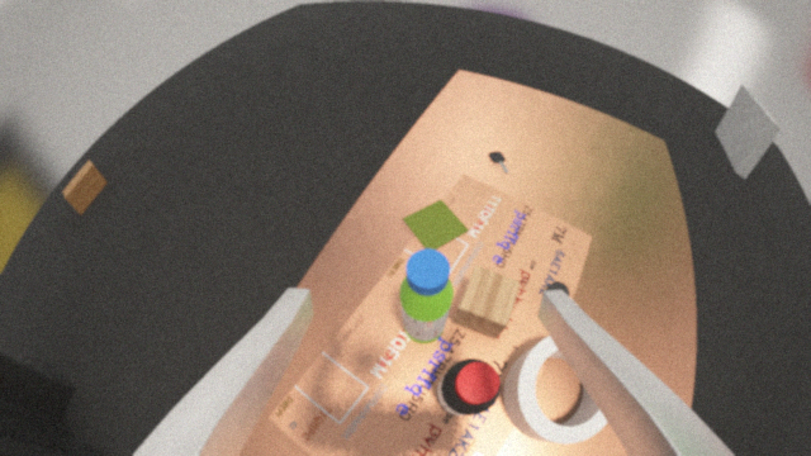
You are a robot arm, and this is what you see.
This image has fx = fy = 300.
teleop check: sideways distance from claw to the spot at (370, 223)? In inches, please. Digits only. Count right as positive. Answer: -2
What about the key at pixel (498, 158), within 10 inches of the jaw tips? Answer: no
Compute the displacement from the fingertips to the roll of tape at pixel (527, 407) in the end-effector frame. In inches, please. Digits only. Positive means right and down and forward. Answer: +4, +6, +2
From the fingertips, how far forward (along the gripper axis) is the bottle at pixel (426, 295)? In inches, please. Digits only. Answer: 3
